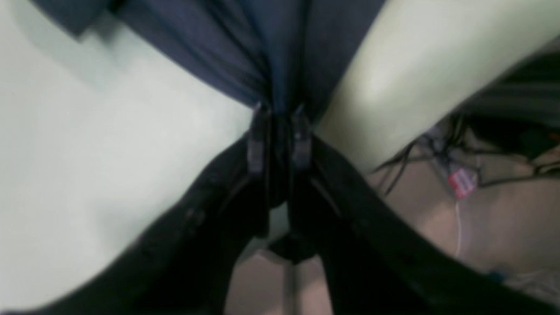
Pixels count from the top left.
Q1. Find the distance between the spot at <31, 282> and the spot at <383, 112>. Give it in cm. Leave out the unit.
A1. 21.6

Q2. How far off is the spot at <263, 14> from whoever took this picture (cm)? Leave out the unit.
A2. 11.2

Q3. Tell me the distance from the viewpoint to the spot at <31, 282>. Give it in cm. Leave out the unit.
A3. 16.9

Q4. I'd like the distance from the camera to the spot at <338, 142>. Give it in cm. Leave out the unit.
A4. 14.0

